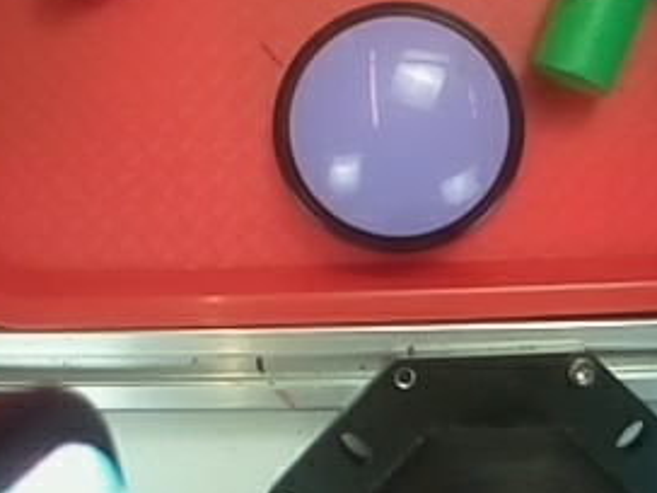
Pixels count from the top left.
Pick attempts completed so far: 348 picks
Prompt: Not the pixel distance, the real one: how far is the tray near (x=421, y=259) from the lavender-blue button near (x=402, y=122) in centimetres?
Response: 5.5cm

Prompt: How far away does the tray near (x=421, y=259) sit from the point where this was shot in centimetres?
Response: 28.1cm

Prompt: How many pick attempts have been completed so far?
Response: 348 picks

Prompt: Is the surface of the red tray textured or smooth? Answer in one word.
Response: Textured

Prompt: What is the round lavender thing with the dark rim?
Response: It looks like a large push button with a glossy domed top.

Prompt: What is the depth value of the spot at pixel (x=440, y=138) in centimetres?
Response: 24.8cm

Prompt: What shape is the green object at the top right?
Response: A cylinder

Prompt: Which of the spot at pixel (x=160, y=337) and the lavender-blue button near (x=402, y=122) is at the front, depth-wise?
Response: the lavender-blue button near (x=402, y=122)

